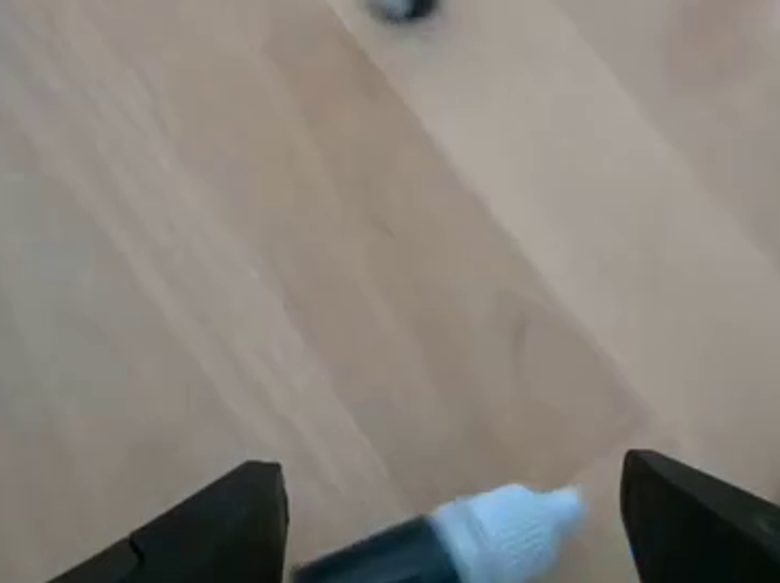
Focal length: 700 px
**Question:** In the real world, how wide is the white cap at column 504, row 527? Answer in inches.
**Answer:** roughly 0.6 inches

